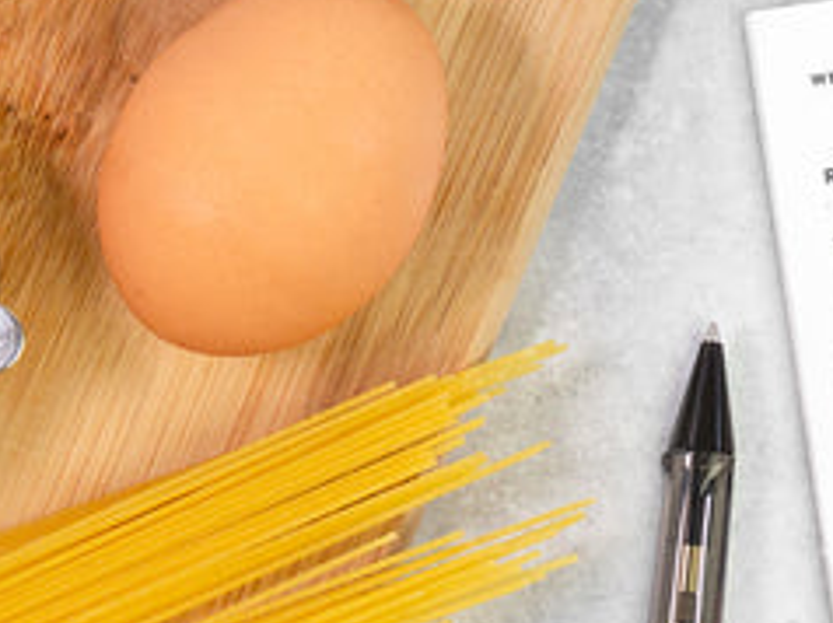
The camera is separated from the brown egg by 357 millimeters.
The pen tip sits 403 millimeters from the camera.
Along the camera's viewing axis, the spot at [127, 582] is 382 millimeters out.
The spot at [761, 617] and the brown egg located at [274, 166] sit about 108 millimeters from each other.
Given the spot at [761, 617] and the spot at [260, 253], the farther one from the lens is the spot at [761, 617].
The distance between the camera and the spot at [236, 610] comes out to 386 millimeters.
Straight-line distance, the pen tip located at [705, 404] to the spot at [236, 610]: 75 millimeters.
